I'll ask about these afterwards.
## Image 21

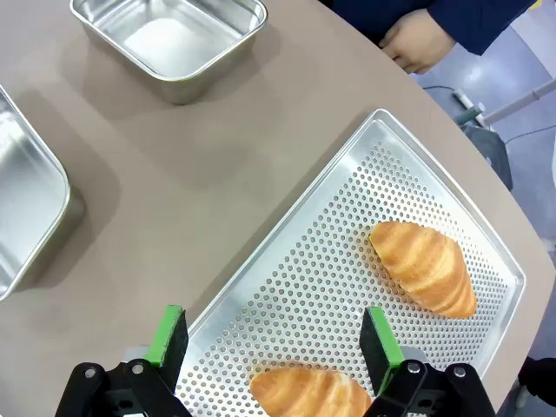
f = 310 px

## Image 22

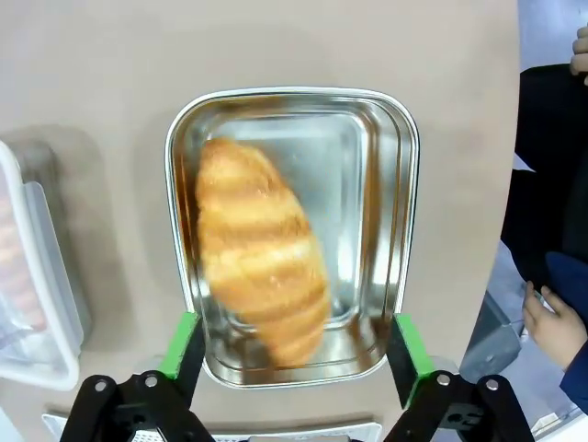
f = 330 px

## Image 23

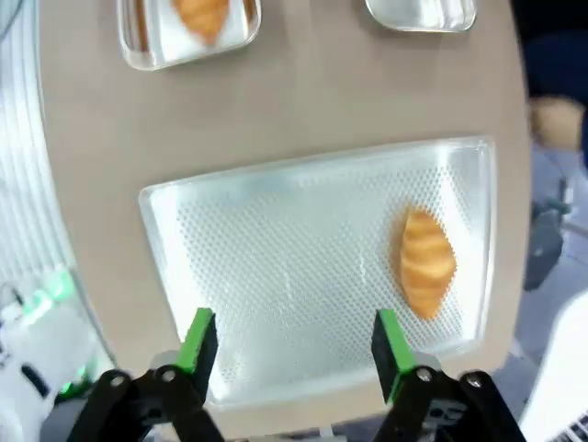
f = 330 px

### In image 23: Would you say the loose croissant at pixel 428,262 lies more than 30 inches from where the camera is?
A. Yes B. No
B

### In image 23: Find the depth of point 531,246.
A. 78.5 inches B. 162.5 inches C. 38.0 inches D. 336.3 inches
C

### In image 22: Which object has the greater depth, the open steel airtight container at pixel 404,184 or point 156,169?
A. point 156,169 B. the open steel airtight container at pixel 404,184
A

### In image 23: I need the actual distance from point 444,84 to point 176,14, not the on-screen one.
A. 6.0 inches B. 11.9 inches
B

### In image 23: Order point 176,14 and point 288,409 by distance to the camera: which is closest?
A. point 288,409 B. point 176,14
B

